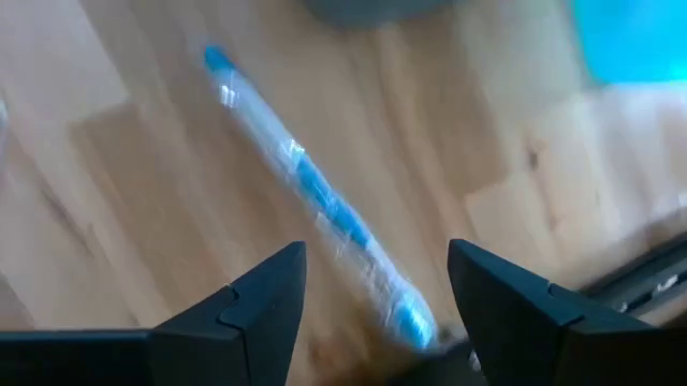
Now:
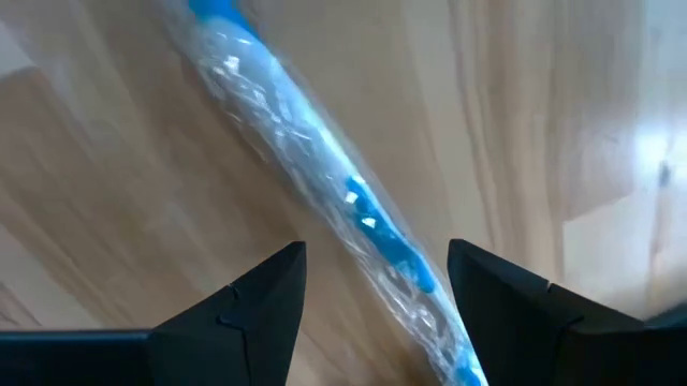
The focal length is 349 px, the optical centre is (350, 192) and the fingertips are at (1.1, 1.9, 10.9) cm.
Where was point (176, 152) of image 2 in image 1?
[202, 153]
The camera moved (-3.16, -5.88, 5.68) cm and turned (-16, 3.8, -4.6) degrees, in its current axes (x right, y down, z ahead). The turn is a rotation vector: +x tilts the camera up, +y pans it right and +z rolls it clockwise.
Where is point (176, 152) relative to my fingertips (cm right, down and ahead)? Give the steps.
Same point in image 1: (202, 153)
Lens distortion: small
Without the rotation = (202, 153) rotated by (16, -3.8, 4.6) degrees = (168, 31)
Shift in y = 31 - 152 = -121 px
Pixels from centre = 31 - 192 = -161 px
Depth = (focal length * move down - pixels from centre * move ahead) / shift = (349 * (-5.88) - (-161) * 5.68) / (-121) = (-2052.12 - (-914.48)) / (-121) = -1137.64 / (-121) = 9.4 cm
Right of the camera = (x - centre x) * depth / focal length = (176 - 350) * 9.4 / 349 = -4.7 cm
Down from the camera = (y - centre y) * depth / focal length = (152 - 192) * 9.4 / 349 = -1.1 cm
Offset = (right, down, depth) - fingertips = (-4.7, -1.1, 9.4) - (1.1, 1.9, 10.9) = (-5.8, -3.0, -1.5) cm
Between the fingers? no
